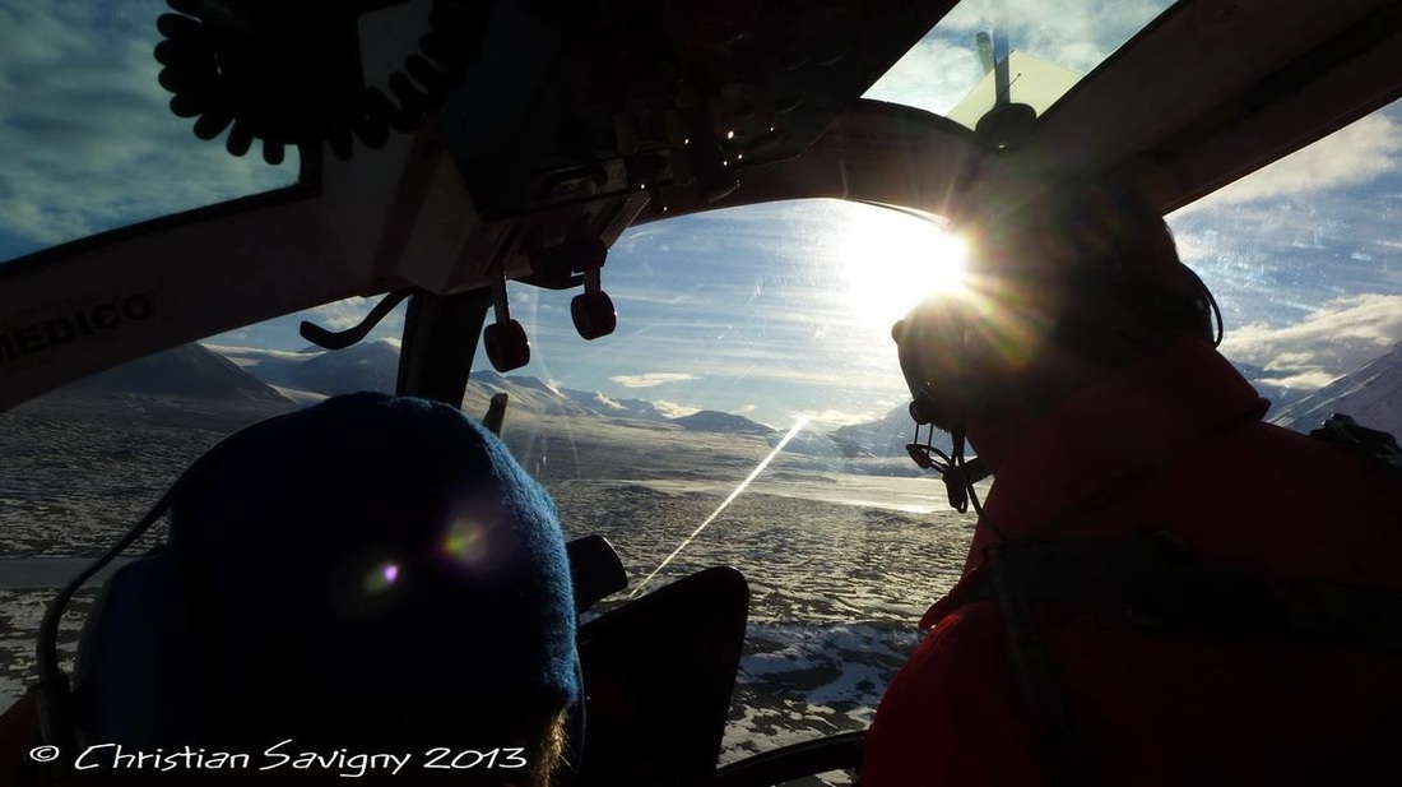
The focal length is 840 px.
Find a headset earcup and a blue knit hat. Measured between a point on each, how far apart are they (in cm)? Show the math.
Headset earcup: pixel (138, 661), depth ≈ 37.3 cm
Blue knit hat: pixel (375, 575), depth ≈ 37.9 cm
Difference in the image plane ≈ 10.8 cm
Depth difference = 37.9 - 37.3 = 0.6 cm
Distance = √(difference in the image plane² + depth difference²) = √(10.8² + 0.6²) = 10.8 cm
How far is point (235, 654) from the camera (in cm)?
37.0
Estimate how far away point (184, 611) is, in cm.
37.5
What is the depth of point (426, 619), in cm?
38.5
